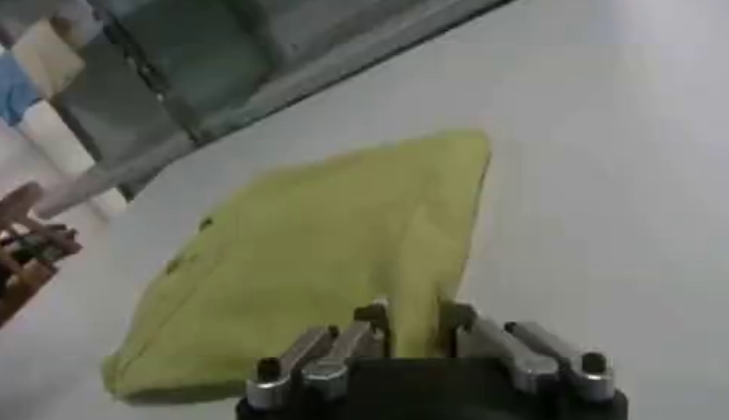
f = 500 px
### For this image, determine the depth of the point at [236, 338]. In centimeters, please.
The camera is 30.3 centimeters from the point at [236, 338].

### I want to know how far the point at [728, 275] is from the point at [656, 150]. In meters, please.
About 0.092 meters, straight-line.

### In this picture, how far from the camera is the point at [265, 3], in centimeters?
Roughly 148.0 centimeters from the viewpoint.

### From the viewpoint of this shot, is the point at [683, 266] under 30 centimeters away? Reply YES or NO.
YES

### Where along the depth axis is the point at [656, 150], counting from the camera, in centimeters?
It's about 24.0 centimeters away.

